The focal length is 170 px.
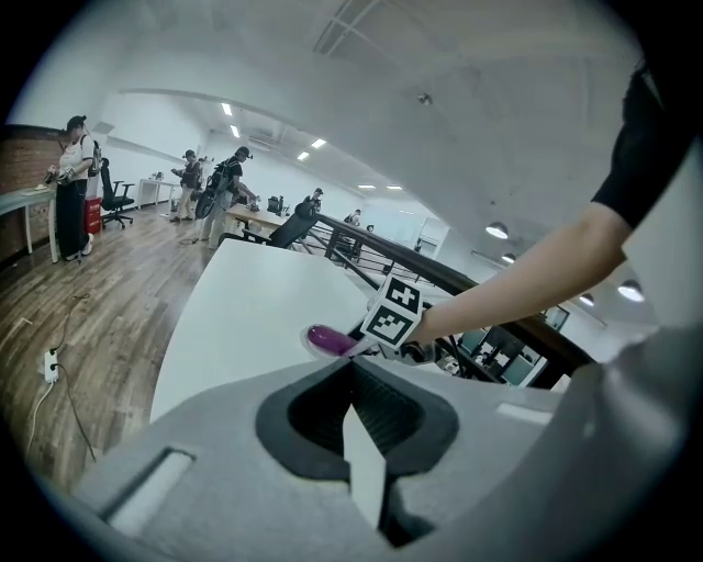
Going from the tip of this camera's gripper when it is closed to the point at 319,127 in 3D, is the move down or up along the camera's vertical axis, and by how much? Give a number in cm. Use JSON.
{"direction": "up", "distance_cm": 230.6}

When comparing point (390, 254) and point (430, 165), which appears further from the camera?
point (430, 165)

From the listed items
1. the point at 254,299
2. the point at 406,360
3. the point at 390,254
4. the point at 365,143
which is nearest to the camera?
the point at 406,360

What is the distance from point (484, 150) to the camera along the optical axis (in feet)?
6.561

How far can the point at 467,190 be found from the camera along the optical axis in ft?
10.635

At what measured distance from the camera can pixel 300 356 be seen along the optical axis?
30.4cm

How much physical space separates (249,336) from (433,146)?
3768mm

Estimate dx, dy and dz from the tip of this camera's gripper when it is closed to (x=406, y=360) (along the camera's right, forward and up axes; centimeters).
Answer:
(9.3, 16.4, -9.5)

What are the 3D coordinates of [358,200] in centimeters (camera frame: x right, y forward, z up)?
(28.5, 600.2, 302.3)

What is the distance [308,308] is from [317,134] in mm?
2798

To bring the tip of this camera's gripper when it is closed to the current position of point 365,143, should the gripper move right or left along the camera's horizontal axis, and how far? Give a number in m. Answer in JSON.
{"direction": "right", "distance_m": 0.225}

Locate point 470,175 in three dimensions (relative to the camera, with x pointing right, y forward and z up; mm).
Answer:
(2563, 2757, 2235)

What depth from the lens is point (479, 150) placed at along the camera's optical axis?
6.832 feet

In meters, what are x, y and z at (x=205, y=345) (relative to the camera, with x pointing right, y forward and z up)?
(-0.257, 0.226, -0.118)

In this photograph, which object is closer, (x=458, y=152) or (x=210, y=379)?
(x=210, y=379)

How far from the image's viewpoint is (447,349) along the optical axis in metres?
0.513

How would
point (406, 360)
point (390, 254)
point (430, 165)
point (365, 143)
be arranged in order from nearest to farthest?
point (406, 360) → point (390, 254) → point (365, 143) → point (430, 165)

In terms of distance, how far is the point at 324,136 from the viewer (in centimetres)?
207.6

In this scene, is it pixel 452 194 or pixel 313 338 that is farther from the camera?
pixel 452 194

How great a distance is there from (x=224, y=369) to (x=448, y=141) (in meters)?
3.875

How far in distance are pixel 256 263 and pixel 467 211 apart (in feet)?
16.866

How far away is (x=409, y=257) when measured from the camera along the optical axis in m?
0.679

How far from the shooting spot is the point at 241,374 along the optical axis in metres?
0.215

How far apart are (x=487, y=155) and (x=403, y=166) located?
160.1 cm

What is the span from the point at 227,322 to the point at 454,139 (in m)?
3.819

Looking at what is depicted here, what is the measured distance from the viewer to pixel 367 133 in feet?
7.126

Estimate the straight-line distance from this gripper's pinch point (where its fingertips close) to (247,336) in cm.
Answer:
28.7
